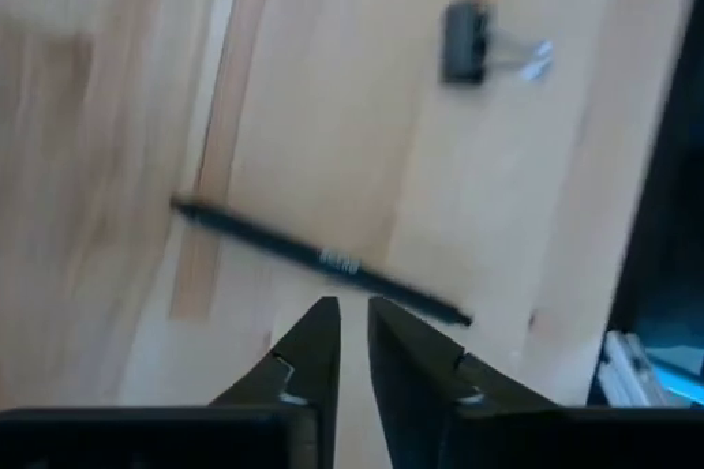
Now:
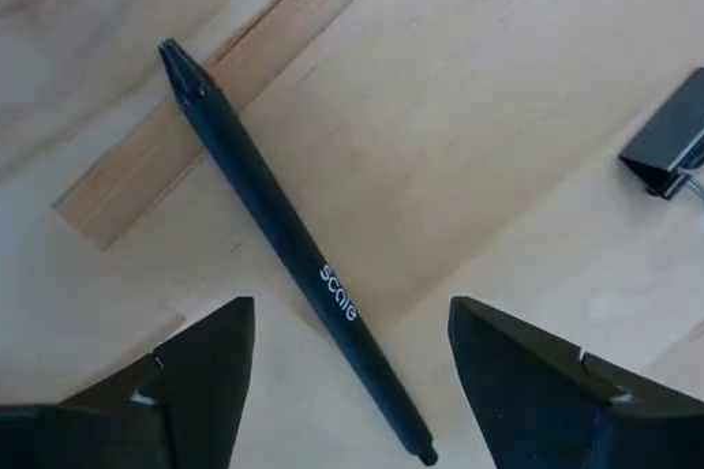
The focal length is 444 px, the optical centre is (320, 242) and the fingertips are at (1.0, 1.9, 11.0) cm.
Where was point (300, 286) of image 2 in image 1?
[321, 272]
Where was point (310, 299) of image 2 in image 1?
[329, 275]
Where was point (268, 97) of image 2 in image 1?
[234, 184]
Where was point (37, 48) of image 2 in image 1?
[117, 243]
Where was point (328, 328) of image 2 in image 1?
[350, 281]
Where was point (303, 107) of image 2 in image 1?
[256, 175]
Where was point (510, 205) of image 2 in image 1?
[399, 150]
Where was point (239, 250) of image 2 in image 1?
[272, 274]
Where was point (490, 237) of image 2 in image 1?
[402, 175]
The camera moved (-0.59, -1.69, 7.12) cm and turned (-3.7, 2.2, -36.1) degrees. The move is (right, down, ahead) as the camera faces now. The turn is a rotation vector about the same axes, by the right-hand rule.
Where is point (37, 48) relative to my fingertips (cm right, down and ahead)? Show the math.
Match in image 1: (117, 243)
Lens distortion: small
With the camera's turn undone = (117, 243) rotated by (3.7, -2.2, 36.1) degrees = (143, 87)
Parallax in x = 143 - 37 = 106 px
Pixels from centre = 143 - 320 = -177 px
Depth = (focal length * move right - pixels from centre * move ahead) / parallax = (444 * (-0.59) - (-177) * 7.12) / 106 = (-261.96 - (-1260.24)) / 106 = 998.28 / 106 = 9.4 cm
Right of the camera = (x - centre x) * depth / focal length = (37 - 320) * 9.4 / 444 = -6.0 cm
Down from the camera = (y - centre y) * depth / focal length = (48 - 242) * 9.4 / 444 = -4.1 cm
Offset = (right, down, depth) - fingertips = (-6.0, -4.1, 9.4) - (1.0, 1.9, 11.0) = (-7.0, -6.0, -1.6) cm
Between the fingers? no
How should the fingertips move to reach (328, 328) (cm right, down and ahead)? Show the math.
Match in image 1: (350, 281)
Lens distortion: small
With the camera's turn undone = (350, 281) rotated by (3.7, -2.2, 36.1) degrees = (314, 259)
Parallax in y = 259 - 328 = -69 px
Pixels from centre = 259 - 242 = 17 px
Depth = (focal length * move down - pixels from centre * move ahead) / parallax = (444 * (-1.69) - 17 * 7.12) / (-69) = (-750.36 - 121.04) / (-69) = -871.4 / (-69) = 12.6 cm
Right of the camera = (x - centre x) * depth / focal length = (328 - 320) * 12.6 / 444 = 0.2 cm
Down from the camera = (y - centre y) * depth / focal length = (328 - 242) * 12.6 / 444 = 2.4 cm
Offset = (right, down, depth) - fingertips = (0.2, 2.4, 12.6) - (1.0, 1.9, 11.0) = (-0.8, 0.5, 1.6) cm
Between the fingers? maybe
